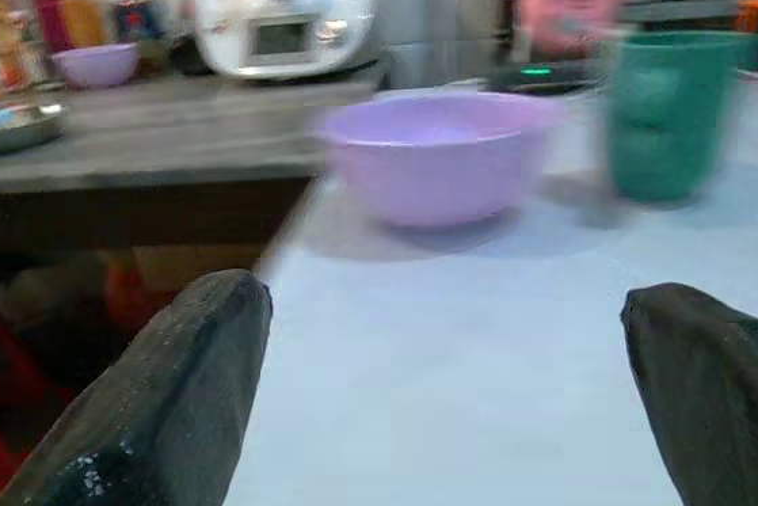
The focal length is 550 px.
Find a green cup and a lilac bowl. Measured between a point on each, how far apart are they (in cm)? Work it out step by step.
Green cup: at (671, 109), depth ≈ 30.1 cm
Lilac bowl: at (434, 159), depth ≈ 27.7 cm
Gap across the image ≈ 13.6 cm
Depth gap = 30.1 − 27.7 = 2.4 cm
Straight-line distance = √(gap across the image² + depth gap²) = √(13.6² + 2.4²) = 13.8 cm
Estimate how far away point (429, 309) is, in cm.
26.1
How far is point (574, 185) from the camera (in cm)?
38.6
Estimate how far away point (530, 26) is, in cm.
68.4
